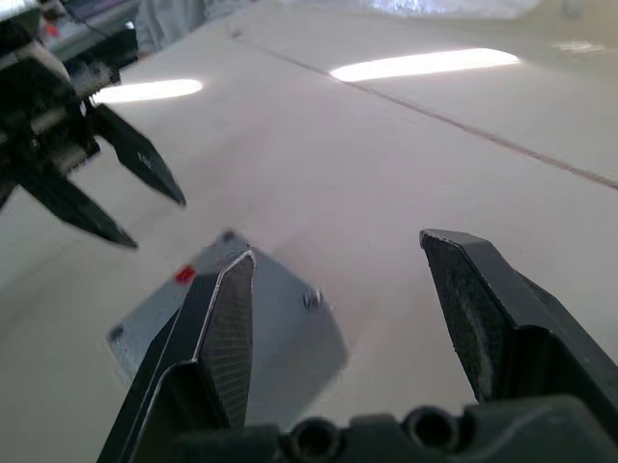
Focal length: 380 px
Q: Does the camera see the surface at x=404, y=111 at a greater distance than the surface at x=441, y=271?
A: Yes.
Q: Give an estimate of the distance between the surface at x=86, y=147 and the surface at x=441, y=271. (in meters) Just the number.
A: 0.212
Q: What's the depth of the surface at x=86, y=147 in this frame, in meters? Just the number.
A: 0.216
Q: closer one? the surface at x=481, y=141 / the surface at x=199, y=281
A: surface at x=199, y=281
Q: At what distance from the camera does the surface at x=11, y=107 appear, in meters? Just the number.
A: 0.173
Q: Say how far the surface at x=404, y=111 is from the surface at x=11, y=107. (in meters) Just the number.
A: 0.274
